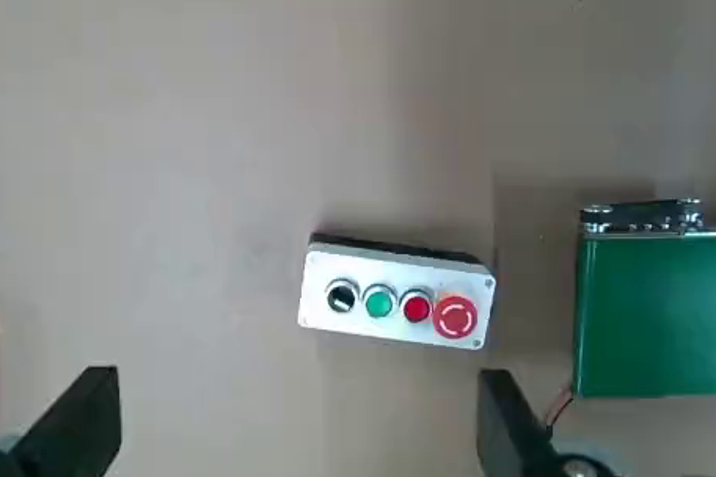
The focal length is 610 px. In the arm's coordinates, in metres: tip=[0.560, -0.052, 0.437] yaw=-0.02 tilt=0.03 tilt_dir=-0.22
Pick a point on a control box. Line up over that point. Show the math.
Control box: pixel (390, 291)
Going straight down, the gripper lands at: (322, 173)
Error right in the picture: about 0.059 m
Error up in the picture: about -0.096 m
Picture right, in the arm's axes = (cos(yaw), sin(yaw)) = (cos(-0.02), sin(-0.02)) = (1.000, -0.020)
Picture up, in the arm's axes = (-sin(yaw), cos(yaw)) = (0.020, 1.000)
Move = error right * picture right + error up * picture up = 0.059 * (1.000, -0.020) + (-0.096) * (0.020, 1.000) = (0.057, -0.097) m
Goal = tip + move = (0.560, -0.052) + (0.057, -0.097) = (0.617, -0.149) m
Distance to move = sqrt(0.057^2 + (-0.097)^2) = 0.113 m
Already lined up (within 0.02 m)? 0.113 >= 0.02, so no
